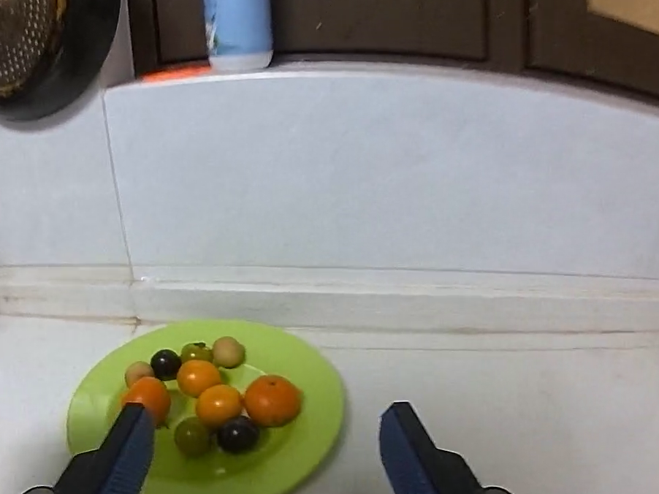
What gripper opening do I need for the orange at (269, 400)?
From the image, the width of the orange at (269, 400) is estimated at 4.2 centimeters.

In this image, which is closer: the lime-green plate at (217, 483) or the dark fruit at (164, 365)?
Of the lime-green plate at (217, 483) and the dark fruit at (164, 365), the camera is closer to the lime-green plate.

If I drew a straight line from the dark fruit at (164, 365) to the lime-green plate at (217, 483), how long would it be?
The real-world distance between the dark fruit at (164, 365) and the lime-green plate at (217, 483) is approximately 12.7 centimeters.

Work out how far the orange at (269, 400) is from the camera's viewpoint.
The estimated depth of the orange at (269, 400) from the camera is 31.9 centimeters.

